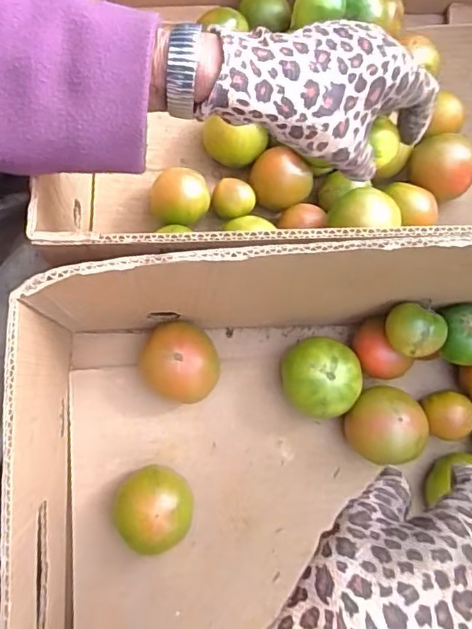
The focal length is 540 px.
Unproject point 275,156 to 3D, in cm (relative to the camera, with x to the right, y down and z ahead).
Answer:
(3.5, -14.6, 49.1)

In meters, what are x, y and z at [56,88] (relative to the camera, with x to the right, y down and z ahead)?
(-0.089, -0.112, 0.252)

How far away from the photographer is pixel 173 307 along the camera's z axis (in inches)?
17.40

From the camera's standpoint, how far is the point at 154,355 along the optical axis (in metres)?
0.444

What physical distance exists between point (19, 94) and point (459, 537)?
28.8cm

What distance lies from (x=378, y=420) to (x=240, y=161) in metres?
0.259

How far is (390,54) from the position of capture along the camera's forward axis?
279 mm

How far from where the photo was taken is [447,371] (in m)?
0.514

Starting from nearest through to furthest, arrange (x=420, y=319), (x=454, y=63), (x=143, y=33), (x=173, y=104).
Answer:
(x=143, y=33)
(x=173, y=104)
(x=420, y=319)
(x=454, y=63)

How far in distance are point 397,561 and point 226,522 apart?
0.252 metres

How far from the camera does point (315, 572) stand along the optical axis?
26.3 centimetres

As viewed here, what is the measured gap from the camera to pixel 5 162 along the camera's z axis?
0.891 ft

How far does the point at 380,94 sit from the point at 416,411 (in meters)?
0.279

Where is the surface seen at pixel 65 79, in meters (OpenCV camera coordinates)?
(-0.084, -0.116, 0.251)

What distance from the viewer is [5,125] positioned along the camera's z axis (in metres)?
0.256

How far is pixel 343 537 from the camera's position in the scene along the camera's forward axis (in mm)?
274

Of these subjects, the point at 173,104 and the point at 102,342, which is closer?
the point at 173,104

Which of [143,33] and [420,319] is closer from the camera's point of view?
[143,33]

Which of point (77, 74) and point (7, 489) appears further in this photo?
point (7, 489)

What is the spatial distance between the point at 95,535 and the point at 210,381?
0.158 meters

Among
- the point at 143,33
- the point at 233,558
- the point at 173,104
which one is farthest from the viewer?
the point at 233,558

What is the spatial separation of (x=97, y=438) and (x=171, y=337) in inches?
4.59

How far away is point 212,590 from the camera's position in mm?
468
